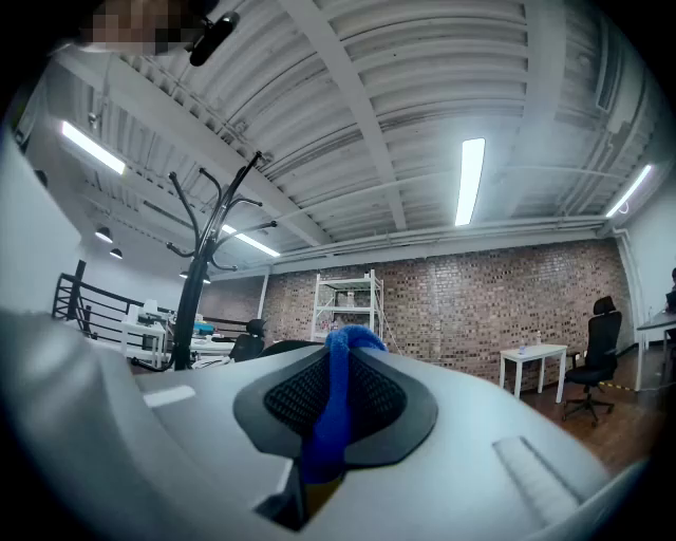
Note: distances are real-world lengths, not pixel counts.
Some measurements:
Find the distance between the spot at (x=437, y=178) and the spot at (x=459, y=266).
Straight line: 1.46 m.

Find the distance between the spot at (x=424, y=149) and the spot at (x=294, y=245).
Straight line: 3.22 m.

Find the distance between the spot at (x=335, y=277) and the spot at (x=446, y=341).
Straight line: 2.32 m.

